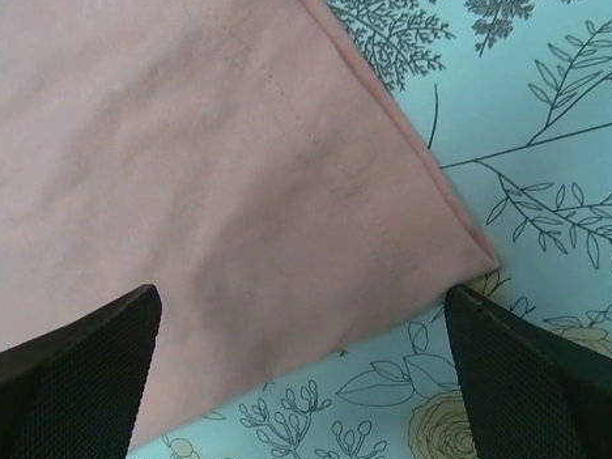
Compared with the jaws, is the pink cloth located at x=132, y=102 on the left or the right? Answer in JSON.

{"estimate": "left"}

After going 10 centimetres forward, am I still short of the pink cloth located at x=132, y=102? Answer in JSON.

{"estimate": false}

